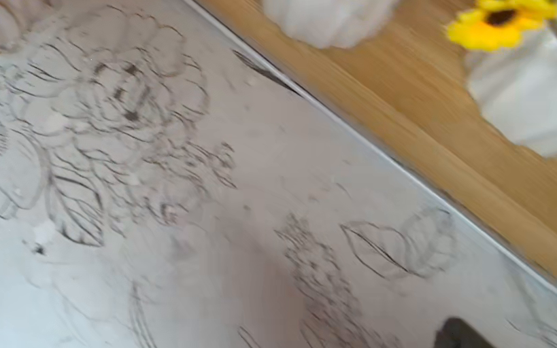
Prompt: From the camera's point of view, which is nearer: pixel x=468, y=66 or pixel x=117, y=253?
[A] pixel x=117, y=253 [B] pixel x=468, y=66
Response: A

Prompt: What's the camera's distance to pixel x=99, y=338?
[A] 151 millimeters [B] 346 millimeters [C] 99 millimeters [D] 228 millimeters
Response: D

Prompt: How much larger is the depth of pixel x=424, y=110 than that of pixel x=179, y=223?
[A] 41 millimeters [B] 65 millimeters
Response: A

